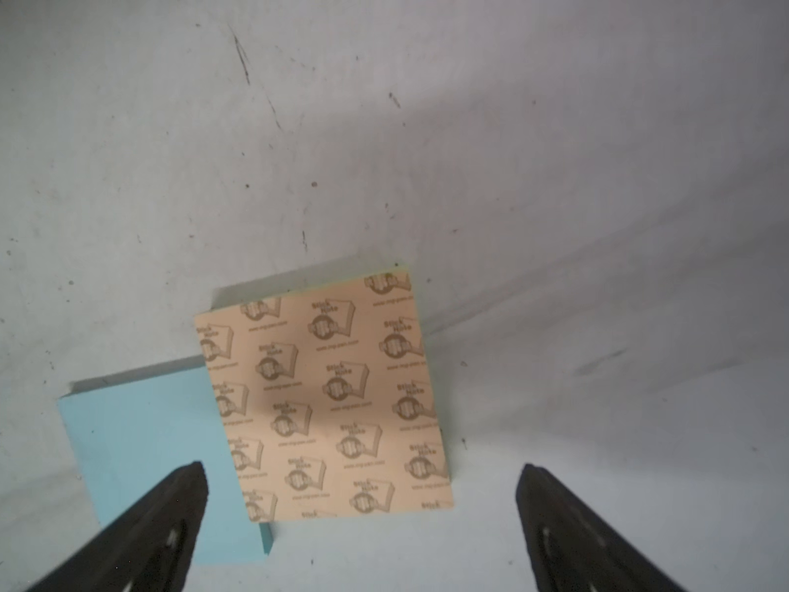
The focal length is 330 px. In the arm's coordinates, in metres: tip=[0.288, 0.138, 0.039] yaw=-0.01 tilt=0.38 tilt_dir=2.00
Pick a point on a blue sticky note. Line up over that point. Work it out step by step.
Blue sticky note: pixel (145, 426)
Where the gripper would land: (370, 454)
Gap right in the picture ~ -0.094 m
Gap up in the picture ~ -0.003 m
Picture right, in the arm's axes = (cos(yaw), sin(yaw)) = (cos(-0.01), sin(-0.01)) = (1.000, -0.010)
Picture up, in the arm's axes = (-sin(yaw), cos(yaw)) = (0.010, 1.000)
Move = gap right * picture right + gap up * picture up = -0.094 * (1.000, -0.010) + (-0.003) * (0.010, 1.000) = (-0.094, -0.002) m
Target = tip + move = (0.288, 0.138) + (-0.094, -0.002) = (0.194, 0.136) m
Distance to move = sqrt((-0.094)**2 + (-0.002)**2) = 0.094 m
Already lined up (within 0.02 m)? 0.094 >= 0.02, so no
